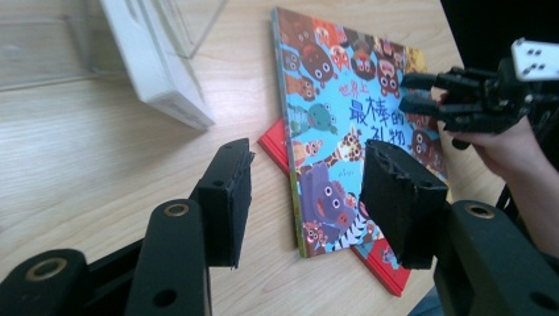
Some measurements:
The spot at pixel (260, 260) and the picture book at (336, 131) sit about 0.155 m from each other.
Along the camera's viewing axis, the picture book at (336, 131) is 0.310 m out.
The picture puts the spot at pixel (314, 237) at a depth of 0.269 m.
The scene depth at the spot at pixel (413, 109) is 0.364 m.
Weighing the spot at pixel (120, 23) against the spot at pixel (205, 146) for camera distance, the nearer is the spot at pixel (120, 23).
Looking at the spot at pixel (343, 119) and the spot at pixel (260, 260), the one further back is the spot at pixel (343, 119).
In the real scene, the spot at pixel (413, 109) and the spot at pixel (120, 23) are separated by 0.342 m, point to point.
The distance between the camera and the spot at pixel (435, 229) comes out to 0.075 m.
